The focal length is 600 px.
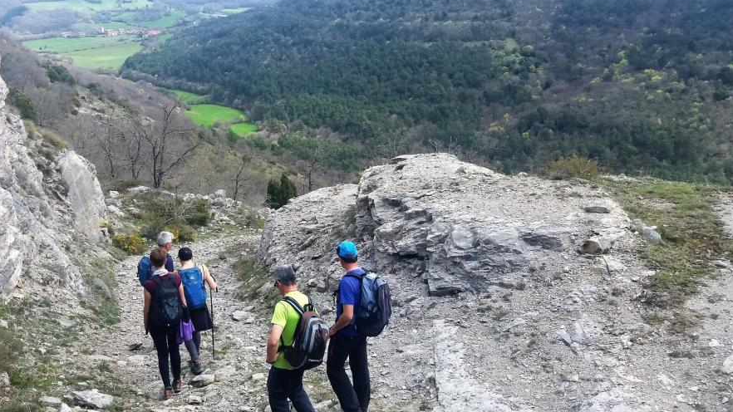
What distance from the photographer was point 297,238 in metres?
13.1

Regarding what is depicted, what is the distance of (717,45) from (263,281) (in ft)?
186

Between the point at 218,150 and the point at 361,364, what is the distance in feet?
138

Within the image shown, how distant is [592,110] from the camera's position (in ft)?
161

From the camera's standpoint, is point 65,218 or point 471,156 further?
point 471,156

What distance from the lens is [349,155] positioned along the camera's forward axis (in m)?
53.7

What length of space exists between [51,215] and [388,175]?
8.07m

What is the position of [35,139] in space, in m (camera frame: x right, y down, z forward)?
(-9.61, -1.95, 16.66)

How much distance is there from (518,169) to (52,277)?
1469 inches

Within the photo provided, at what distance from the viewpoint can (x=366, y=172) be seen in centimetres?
1401

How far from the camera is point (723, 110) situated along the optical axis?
4280 centimetres

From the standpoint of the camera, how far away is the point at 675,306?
7519mm

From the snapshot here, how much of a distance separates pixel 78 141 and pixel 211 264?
69.3 feet

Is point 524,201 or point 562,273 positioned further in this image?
point 524,201

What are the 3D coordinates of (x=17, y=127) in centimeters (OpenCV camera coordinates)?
(-900, -203, 1476)

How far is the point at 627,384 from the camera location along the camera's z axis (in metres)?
6.25

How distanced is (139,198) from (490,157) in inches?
1225

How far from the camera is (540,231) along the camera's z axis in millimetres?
9192

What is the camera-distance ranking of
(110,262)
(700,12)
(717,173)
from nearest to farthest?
(110,262), (717,173), (700,12)

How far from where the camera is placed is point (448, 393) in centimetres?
656

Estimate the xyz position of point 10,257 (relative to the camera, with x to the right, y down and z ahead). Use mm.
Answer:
(-5734, 822, 9195)

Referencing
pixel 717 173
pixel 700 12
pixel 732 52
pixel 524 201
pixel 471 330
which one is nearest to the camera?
pixel 471 330

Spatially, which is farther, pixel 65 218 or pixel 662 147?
pixel 662 147
